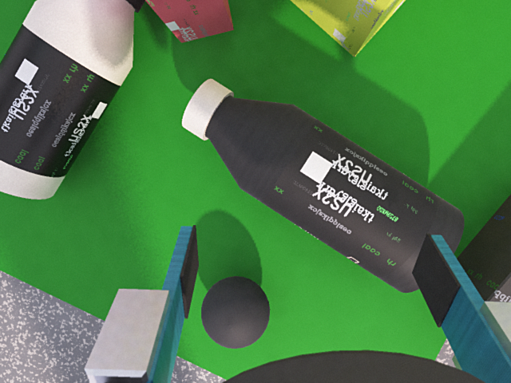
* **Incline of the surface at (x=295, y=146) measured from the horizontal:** 16 degrees
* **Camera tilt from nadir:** 6 degrees
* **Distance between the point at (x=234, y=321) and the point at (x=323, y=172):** 9 centimetres
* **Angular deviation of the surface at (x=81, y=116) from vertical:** 19 degrees
